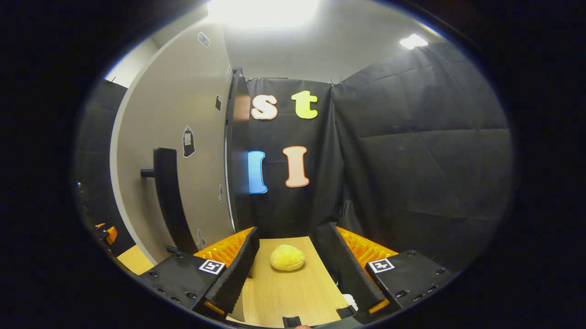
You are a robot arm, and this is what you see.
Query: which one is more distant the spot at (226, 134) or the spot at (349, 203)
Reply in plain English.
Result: Given the spot at (226, 134) and the spot at (349, 203), the farther one from the lens is the spot at (349, 203).
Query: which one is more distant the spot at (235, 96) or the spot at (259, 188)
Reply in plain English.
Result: Given the spot at (235, 96) and the spot at (259, 188), the farther one from the lens is the spot at (259, 188).
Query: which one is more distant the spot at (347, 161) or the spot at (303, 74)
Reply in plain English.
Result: Given the spot at (347, 161) and the spot at (303, 74), the farther one from the lens is the spot at (303, 74).
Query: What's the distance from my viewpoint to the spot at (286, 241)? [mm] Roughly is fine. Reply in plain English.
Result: The depth of the spot at (286, 241) is 762 millimeters.
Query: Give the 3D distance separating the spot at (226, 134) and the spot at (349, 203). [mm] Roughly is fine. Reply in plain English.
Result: Measured in 3D, the distance from the spot at (226, 134) to the spot at (349, 203) is 863 millimeters.
